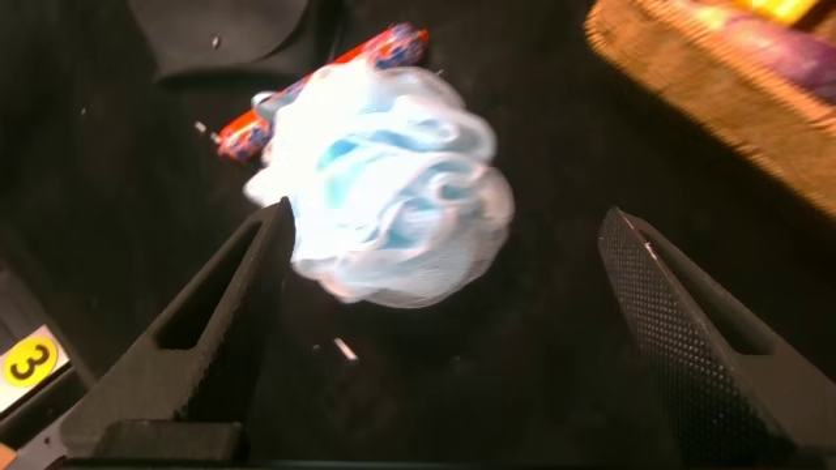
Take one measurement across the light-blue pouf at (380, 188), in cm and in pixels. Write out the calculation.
True size ≈ 13.6 cm
Opposite edges: (326, 65), (431, 303)
Size in pixels = √((431 - 326)² + (303 - 65)²) = 260 px
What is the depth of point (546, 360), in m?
0.272
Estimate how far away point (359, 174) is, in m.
0.199
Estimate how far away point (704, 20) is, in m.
0.227
